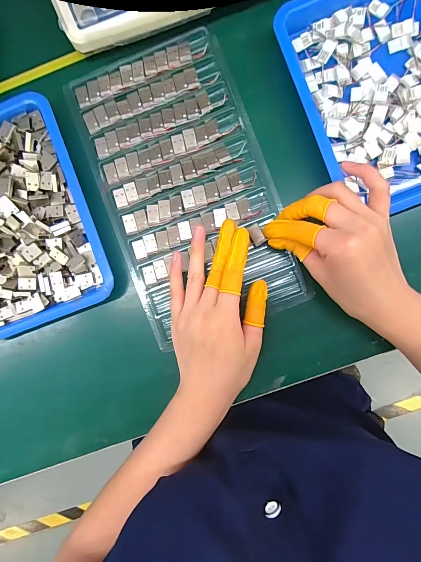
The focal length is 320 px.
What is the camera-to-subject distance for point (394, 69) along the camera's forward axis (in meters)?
0.305

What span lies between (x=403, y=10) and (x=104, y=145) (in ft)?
1.034

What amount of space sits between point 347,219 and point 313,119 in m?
0.113

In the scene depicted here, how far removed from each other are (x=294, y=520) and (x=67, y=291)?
0.268 meters

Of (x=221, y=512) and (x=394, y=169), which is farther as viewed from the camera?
(x=394, y=169)

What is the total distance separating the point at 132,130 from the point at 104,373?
255 mm

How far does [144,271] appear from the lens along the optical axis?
1.052 feet

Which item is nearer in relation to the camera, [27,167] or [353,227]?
[353,227]

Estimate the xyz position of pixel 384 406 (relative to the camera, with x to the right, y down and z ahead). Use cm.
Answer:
(58.8, 42.3, 106.6)

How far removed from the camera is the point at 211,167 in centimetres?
31.4

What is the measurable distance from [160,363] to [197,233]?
14.1cm

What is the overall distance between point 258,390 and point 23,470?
0.876 feet

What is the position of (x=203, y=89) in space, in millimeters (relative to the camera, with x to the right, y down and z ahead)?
(-7, -191, 314)

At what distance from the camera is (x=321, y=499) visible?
19.1 cm

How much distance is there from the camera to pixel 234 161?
1.028 ft

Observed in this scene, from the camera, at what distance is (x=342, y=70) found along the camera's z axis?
1.003 feet

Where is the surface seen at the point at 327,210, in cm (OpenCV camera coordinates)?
(9.3, -5.6, 25.1)

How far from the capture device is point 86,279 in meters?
0.321

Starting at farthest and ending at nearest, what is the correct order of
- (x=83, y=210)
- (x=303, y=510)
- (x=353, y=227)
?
(x=83, y=210) > (x=353, y=227) > (x=303, y=510)

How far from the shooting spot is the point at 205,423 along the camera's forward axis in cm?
27.7

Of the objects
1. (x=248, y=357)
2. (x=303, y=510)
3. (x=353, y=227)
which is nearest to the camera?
(x=303, y=510)

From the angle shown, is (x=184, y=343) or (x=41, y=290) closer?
(x=184, y=343)

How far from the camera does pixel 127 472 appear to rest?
296 millimetres
